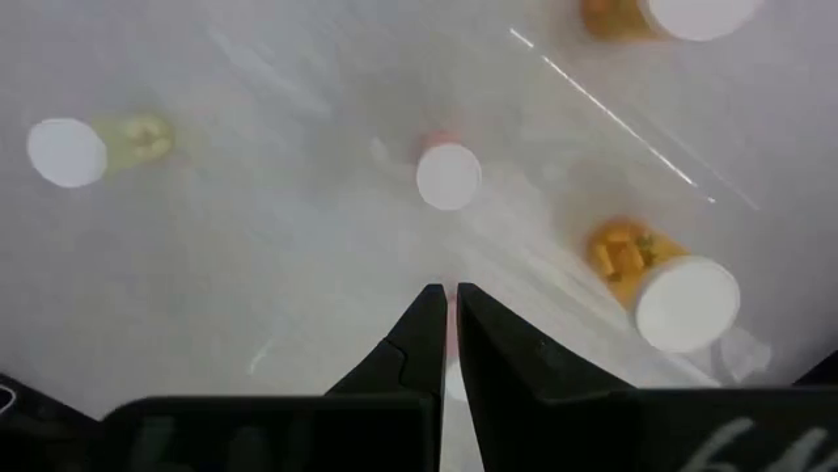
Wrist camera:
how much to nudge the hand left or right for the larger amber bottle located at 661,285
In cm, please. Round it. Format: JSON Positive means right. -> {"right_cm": 9}
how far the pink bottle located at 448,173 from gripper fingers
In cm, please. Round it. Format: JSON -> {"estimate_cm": 7}
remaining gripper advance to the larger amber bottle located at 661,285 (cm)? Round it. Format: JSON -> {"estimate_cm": 6}
